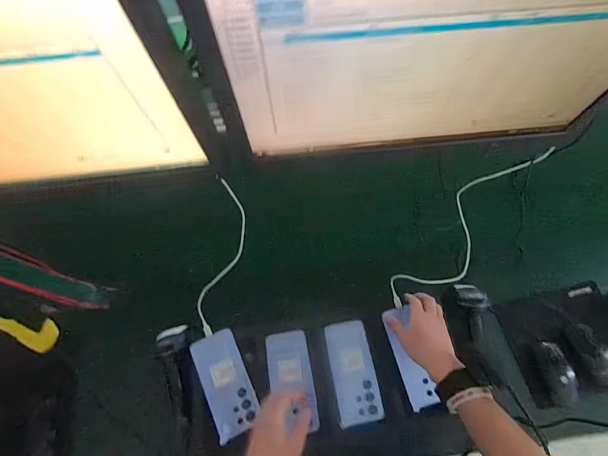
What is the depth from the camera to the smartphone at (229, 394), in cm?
62.6
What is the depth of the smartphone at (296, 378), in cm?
63.5
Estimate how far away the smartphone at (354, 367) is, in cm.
64.4
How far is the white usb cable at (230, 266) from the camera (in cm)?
60.5
